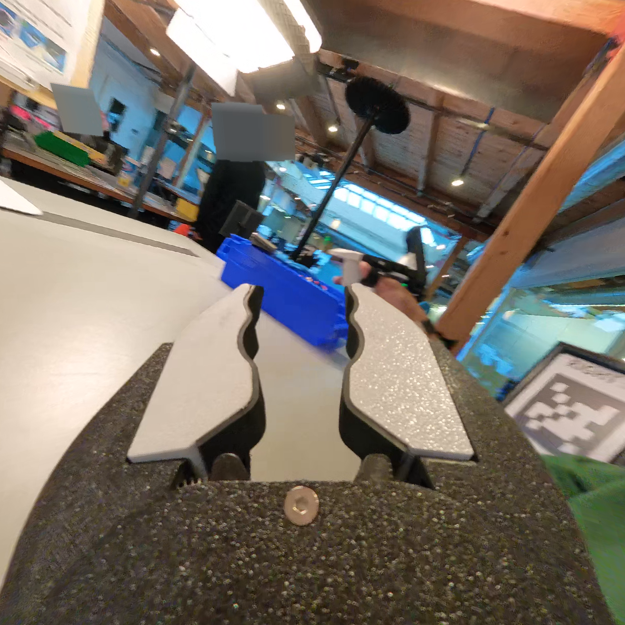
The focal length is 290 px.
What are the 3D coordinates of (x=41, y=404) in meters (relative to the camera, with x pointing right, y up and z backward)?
(-0.156, -0.053, -0.161)

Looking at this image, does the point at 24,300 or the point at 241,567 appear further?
the point at 24,300

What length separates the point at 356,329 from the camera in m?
0.098

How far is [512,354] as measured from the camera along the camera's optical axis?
4.135 m

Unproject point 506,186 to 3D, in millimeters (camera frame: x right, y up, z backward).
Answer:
(2686, 1761, -4096)

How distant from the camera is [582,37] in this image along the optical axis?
1687mm

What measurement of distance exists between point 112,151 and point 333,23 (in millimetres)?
1884

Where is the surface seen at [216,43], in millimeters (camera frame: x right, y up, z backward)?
(-234, 645, -679)

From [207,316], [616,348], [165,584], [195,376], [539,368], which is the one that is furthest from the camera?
[616,348]

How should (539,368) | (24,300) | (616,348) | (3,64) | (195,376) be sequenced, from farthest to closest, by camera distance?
(616,348) > (539,368) > (3,64) > (24,300) > (195,376)

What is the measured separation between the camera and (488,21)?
183.1 centimetres

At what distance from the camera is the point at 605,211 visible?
3.799m

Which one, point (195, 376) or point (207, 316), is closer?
point (195, 376)

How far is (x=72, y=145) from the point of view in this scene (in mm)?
1728

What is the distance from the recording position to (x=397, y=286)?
1.586 feet

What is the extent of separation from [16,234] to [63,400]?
0.284 meters

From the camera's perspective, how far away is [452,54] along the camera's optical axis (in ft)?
6.259

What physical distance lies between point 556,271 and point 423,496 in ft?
18.068

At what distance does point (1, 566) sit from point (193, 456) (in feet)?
0.369

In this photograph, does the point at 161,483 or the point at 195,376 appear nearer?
the point at 161,483

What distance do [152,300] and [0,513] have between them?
277 millimetres

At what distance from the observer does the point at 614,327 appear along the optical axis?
3.001 metres
